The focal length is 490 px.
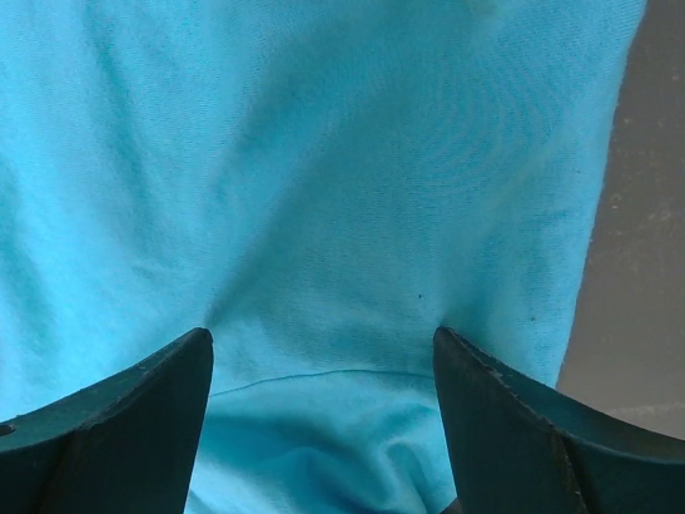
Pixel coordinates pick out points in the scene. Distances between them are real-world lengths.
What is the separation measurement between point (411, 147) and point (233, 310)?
0.255ft

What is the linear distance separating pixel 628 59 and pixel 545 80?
0.019 meters

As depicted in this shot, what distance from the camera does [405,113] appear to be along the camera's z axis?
5.04 inches

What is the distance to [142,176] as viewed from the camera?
0.497 feet

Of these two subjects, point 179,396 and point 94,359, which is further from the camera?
point 94,359

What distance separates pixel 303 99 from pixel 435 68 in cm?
3.5

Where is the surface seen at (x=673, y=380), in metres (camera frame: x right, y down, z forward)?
(0.097, 0.036, 0.143)

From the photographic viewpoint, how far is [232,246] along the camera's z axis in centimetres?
15.4

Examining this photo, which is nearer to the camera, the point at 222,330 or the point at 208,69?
the point at 208,69

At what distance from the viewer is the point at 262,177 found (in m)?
0.143

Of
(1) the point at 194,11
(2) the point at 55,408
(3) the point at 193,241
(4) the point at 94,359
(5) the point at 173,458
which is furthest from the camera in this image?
(4) the point at 94,359

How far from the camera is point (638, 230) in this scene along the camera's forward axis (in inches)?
5.12

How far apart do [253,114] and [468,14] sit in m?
0.061

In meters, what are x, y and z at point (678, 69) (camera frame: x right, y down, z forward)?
(0.078, -0.043, 0.115)

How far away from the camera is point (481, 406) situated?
10.3 centimetres

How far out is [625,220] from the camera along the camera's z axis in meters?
0.130

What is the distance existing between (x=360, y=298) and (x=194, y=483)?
9.8 centimetres

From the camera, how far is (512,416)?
86mm

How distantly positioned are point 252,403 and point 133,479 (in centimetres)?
8.6

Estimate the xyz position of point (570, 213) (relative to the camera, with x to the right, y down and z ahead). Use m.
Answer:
(0.060, -0.011, 0.131)

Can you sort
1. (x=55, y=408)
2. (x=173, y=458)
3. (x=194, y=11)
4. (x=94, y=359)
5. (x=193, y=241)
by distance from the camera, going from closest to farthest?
(x=55, y=408) < (x=173, y=458) < (x=194, y=11) < (x=193, y=241) < (x=94, y=359)

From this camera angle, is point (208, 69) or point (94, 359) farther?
point (94, 359)

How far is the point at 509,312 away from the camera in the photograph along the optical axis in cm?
14.2
